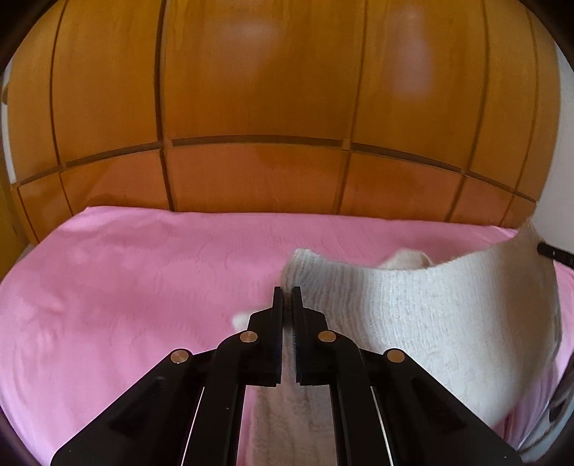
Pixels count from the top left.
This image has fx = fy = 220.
**Next, the distance between the surface at (231, 140) and the surface at (238, 374).**
About 42.8 centimeters.

**What distance separates the surface at (238, 374) from the camera?**
About 6.1 centimeters.

**Which is closer to the camera if you compare the surface at (126, 122) and the surface at (434, 122)?**
The surface at (126, 122).

